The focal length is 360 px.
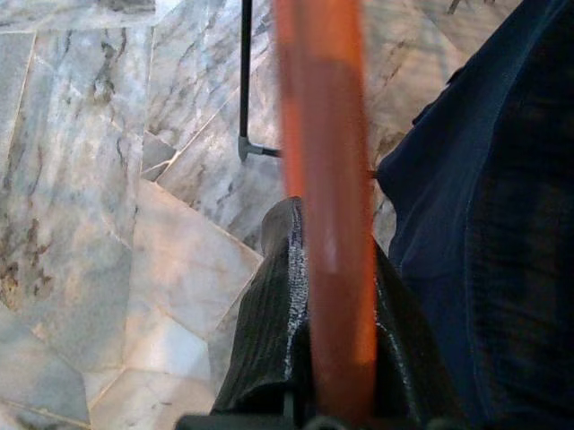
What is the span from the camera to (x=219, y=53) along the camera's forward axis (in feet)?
3.043

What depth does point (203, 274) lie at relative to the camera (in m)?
0.759

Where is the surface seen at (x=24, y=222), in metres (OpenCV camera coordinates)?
(-0.570, 0.017, 0.786)

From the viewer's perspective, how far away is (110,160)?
2.728 feet

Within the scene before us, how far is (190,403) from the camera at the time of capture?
2.257ft

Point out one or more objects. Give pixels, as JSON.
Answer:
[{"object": "pink hanger", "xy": [325, 179]}]

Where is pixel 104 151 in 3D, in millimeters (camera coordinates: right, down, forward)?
(-423, -145, 838)

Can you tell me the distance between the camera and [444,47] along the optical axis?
0.949m

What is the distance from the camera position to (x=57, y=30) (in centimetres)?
93.9

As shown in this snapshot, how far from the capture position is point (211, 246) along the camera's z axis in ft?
2.547

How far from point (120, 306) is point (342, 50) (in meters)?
0.791

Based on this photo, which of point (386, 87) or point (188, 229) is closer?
point (188, 229)

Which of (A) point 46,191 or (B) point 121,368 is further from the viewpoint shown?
(A) point 46,191

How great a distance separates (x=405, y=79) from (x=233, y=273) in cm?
64.4

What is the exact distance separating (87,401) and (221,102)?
2.276 ft

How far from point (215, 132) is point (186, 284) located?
359 millimetres

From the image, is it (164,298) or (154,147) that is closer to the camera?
(164,298)

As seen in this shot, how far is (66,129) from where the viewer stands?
854 mm
